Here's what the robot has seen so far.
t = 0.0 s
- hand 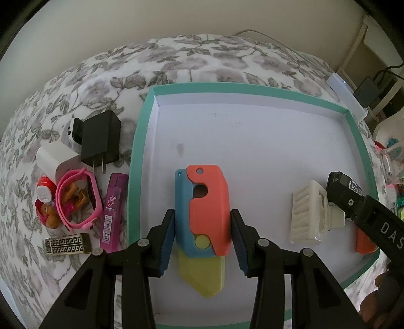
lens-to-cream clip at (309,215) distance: 9.9cm
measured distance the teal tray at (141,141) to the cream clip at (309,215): 15.5cm
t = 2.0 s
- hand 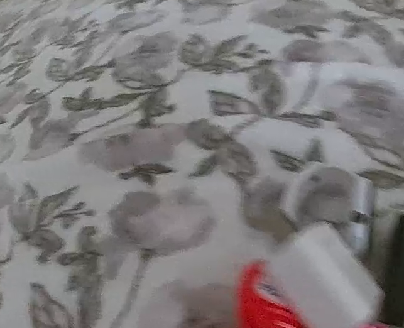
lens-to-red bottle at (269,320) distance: 13.7cm
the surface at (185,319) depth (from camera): 19.2cm
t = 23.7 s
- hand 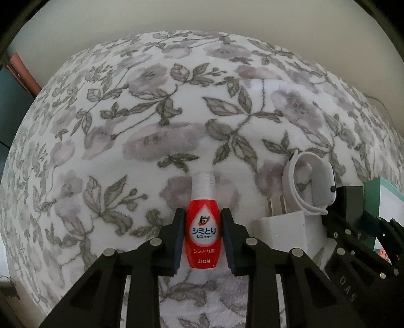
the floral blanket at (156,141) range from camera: 13.6cm
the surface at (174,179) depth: 13.7cm
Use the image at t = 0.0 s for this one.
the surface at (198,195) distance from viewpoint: 11.6cm
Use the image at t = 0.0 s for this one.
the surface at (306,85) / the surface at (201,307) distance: 34.9cm
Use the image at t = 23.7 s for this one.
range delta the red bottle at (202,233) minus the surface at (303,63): -8.9cm
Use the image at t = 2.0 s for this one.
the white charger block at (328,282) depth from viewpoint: 13.3cm
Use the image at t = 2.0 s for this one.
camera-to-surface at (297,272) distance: 13.8cm
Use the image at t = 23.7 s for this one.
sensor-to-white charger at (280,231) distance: 9.6cm
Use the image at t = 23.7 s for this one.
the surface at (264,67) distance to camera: 18.2cm
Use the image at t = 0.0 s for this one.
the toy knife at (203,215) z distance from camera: 10.8cm
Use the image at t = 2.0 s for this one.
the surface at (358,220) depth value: 17.2cm
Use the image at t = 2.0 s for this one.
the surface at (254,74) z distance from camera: 29.5cm
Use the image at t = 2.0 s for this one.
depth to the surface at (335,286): 13.2cm
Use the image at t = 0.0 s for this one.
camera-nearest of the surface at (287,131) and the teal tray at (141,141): the teal tray at (141,141)
